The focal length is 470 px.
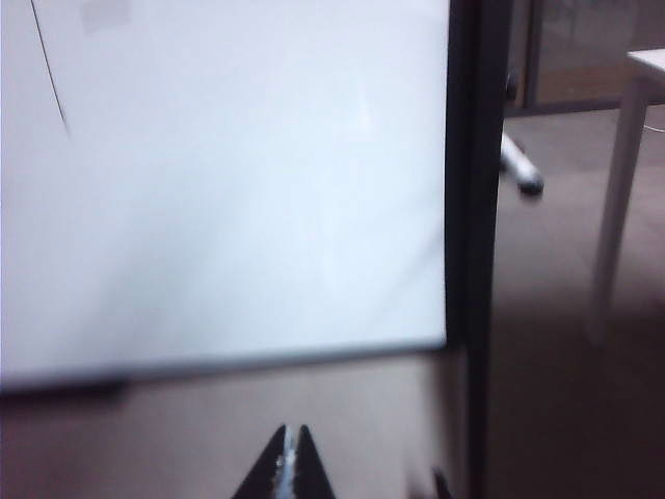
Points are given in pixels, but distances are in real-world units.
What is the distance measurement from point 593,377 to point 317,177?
1221 mm

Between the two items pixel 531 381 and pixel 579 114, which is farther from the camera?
pixel 579 114

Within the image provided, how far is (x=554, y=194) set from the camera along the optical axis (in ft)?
7.342

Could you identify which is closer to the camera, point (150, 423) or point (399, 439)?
point (399, 439)

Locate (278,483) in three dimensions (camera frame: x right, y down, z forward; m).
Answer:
(-0.011, 0.042, 0.085)

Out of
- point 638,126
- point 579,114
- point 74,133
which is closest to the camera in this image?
point 74,133

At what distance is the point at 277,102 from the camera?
34.5 cm

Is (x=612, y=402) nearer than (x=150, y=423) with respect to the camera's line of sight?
Yes

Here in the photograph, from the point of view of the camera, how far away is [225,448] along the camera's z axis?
1234mm

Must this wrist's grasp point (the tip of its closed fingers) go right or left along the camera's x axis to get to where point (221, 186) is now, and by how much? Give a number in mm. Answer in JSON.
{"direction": "left", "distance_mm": 85}

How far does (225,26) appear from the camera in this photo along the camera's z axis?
0.318m

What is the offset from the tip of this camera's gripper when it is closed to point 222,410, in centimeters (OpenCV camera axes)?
(-31.8, 42.1, 124.6)

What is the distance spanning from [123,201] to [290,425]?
1.025 metres

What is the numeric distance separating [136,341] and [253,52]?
29.5 cm

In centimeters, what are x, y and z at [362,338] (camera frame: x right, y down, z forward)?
(2.3, 8.8, 46.3)

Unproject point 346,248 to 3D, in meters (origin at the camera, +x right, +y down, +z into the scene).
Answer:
(0.007, 0.001, 0.410)

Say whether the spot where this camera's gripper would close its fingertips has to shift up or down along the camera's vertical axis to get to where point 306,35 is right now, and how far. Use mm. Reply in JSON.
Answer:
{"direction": "up", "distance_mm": 181}

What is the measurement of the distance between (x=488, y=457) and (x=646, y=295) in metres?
0.842

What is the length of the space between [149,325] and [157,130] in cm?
19.3

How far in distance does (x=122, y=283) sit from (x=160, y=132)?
0.493 feet

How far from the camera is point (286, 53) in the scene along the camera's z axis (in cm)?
32.7

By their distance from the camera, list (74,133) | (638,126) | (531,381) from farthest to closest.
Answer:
(531,381) > (638,126) > (74,133)

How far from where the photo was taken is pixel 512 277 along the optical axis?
1721 millimetres

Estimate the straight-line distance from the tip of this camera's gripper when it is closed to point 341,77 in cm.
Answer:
28.8

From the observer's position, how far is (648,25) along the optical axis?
288.6cm

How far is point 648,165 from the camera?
2401 millimetres

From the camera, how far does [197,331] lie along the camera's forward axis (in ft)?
1.490
